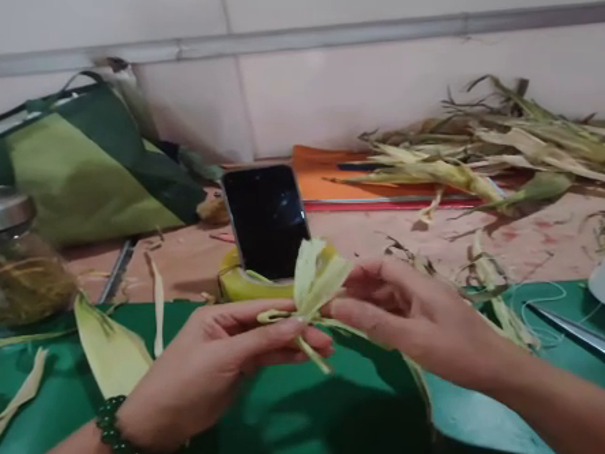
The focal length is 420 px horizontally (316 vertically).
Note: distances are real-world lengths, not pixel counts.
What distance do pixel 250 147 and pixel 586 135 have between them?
0.517 metres

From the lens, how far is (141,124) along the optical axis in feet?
2.116

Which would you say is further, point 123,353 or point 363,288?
point 123,353

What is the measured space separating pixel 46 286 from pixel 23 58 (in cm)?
42.6

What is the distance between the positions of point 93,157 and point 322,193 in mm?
317

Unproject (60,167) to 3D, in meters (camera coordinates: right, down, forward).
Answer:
(-0.268, -0.087, 0.449)

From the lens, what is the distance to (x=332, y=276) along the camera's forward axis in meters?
0.269

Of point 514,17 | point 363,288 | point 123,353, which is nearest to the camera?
point 363,288

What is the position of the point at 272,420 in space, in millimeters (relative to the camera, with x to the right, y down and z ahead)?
(-24, 192, 337)

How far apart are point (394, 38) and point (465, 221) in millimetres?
354

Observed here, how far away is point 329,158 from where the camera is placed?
0.722m

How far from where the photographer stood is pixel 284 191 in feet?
1.381

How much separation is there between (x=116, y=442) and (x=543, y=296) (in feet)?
1.299

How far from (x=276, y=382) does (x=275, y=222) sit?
0.608 feet

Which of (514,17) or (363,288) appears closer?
(363,288)

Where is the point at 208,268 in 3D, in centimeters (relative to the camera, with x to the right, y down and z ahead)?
(-11.0, 6.2, 49.4)

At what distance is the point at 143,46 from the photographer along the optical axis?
21.30 inches

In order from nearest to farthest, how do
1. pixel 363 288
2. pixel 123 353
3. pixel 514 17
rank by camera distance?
pixel 363 288 < pixel 123 353 < pixel 514 17

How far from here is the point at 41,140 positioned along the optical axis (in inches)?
16.85

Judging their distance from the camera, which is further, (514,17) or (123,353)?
(514,17)

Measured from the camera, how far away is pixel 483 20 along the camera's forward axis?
568 mm

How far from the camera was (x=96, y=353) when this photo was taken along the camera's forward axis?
14.60 inches

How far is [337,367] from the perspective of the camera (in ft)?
1.237
